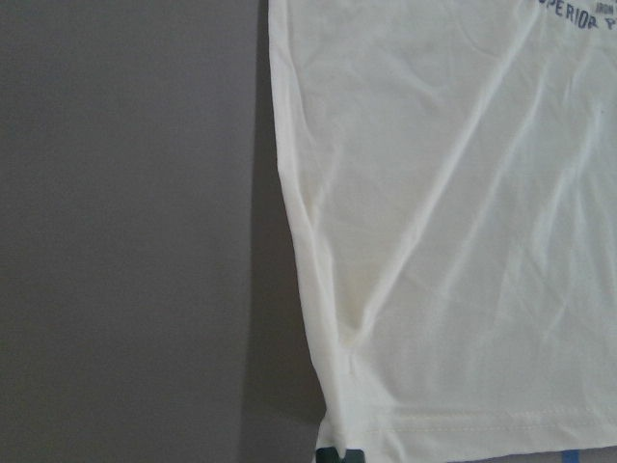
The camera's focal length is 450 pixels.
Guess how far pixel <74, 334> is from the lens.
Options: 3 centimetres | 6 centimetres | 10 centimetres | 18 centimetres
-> 18 centimetres
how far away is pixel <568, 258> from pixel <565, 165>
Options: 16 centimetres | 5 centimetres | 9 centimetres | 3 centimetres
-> 5 centimetres
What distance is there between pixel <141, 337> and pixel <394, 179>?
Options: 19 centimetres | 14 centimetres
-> 14 centimetres
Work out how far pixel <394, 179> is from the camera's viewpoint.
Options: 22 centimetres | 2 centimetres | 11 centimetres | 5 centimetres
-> 22 centimetres
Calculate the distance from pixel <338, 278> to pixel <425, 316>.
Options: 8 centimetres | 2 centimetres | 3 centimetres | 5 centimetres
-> 5 centimetres
